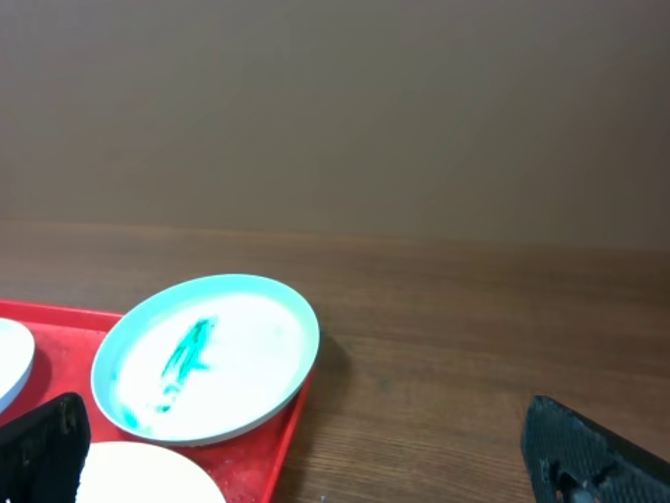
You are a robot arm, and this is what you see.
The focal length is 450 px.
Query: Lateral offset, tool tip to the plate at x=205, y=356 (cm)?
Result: 8.5 cm left
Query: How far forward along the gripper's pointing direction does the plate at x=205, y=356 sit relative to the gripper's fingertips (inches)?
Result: 9.2 in
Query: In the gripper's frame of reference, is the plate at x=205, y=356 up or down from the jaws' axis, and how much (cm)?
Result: 16.7 cm down
